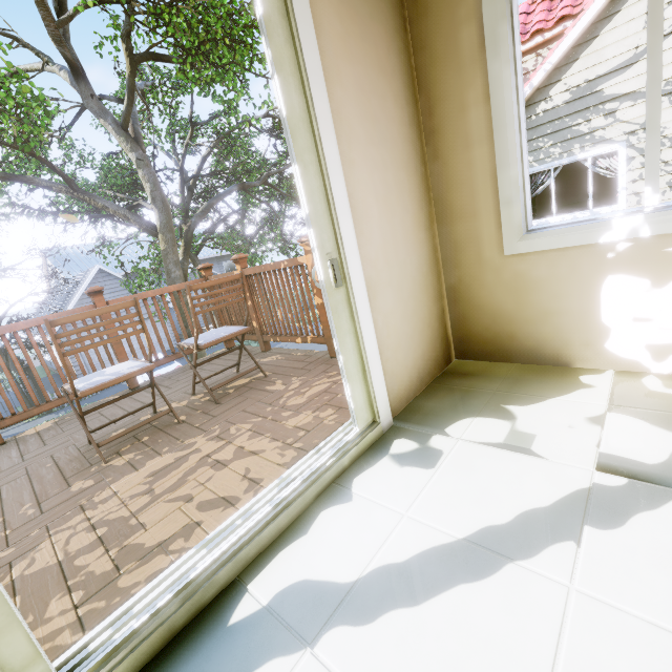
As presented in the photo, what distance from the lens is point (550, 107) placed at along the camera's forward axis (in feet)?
25.5

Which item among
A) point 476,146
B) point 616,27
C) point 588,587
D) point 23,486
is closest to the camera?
point 588,587

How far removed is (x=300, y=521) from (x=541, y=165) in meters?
9.97

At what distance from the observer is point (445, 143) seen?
2.01 meters

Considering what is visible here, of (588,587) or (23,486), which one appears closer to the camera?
(588,587)

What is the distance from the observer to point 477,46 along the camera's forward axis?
1753mm

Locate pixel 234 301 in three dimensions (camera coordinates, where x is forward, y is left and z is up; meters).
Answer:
(2.69, 0.81, 0.27)

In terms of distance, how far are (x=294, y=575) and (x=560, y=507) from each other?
2.96ft

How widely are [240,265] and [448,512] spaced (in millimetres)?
3097

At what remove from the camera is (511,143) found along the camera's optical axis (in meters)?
1.79

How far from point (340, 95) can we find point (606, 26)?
30.2ft

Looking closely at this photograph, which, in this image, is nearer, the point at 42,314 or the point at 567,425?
the point at 567,425

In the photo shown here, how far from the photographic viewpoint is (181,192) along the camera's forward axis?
17.8m

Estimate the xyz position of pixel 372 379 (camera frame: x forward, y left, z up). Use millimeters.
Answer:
(1672, -180, -217)

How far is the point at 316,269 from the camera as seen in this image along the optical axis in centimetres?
146

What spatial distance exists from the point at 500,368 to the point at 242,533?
1773 mm

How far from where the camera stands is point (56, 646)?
1042 millimetres

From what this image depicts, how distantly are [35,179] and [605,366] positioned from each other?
36.8 ft

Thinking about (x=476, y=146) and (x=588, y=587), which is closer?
(x=588, y=587)

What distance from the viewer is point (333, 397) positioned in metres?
2.30

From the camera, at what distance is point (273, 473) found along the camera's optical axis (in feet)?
5.38

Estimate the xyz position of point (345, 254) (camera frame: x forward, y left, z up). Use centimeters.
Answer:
(151, -4, 37)

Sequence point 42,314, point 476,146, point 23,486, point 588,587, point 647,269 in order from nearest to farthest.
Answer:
1. point 588,587
2. point 647,269
3. point 476,146
4. point 23,486
5. point 42,314
